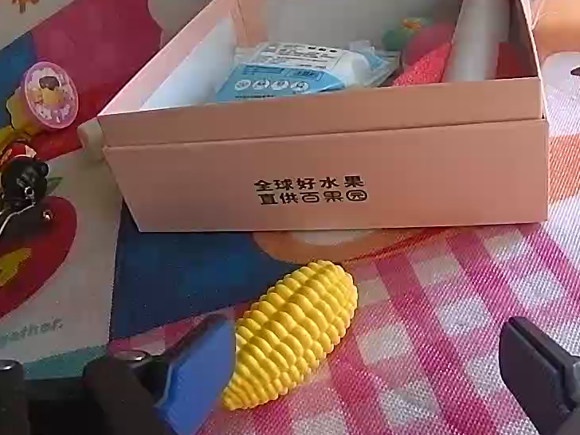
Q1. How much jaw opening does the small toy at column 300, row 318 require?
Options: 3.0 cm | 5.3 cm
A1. 3.0 cm

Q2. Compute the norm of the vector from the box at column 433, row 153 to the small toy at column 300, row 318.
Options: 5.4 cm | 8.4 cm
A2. 8.4 cm

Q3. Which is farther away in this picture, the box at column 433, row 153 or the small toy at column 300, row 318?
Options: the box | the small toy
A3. the box

